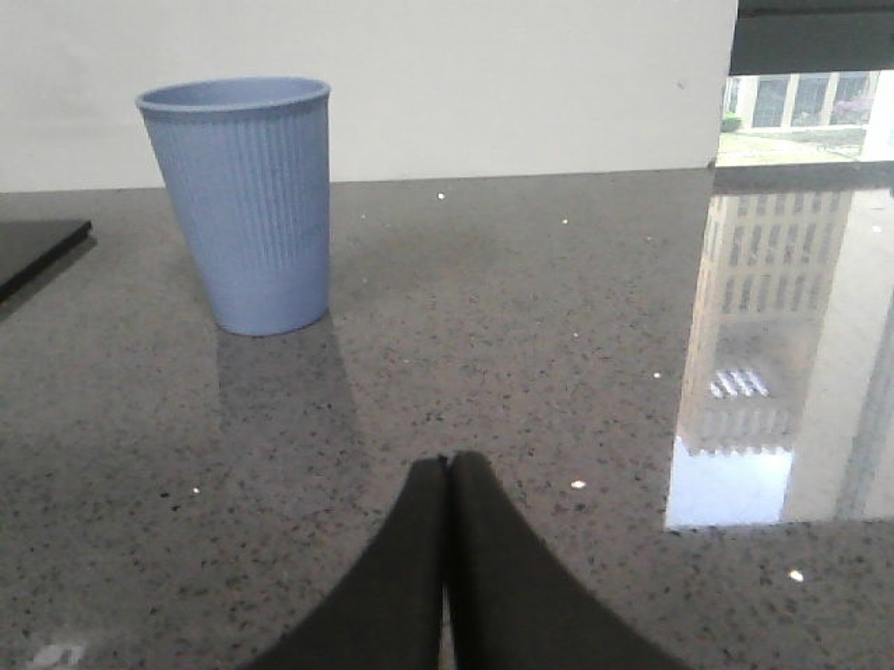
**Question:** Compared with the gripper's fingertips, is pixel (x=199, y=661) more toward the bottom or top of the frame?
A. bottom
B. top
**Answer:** A

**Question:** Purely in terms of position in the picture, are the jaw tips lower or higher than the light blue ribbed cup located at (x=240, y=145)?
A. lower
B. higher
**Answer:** A

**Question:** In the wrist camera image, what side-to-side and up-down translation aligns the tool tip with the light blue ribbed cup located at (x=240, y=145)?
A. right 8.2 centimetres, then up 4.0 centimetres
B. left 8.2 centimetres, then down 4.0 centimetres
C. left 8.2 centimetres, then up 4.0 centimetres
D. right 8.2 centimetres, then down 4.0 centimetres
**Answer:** C

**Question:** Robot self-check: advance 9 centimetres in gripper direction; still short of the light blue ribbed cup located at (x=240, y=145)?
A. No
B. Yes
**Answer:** B

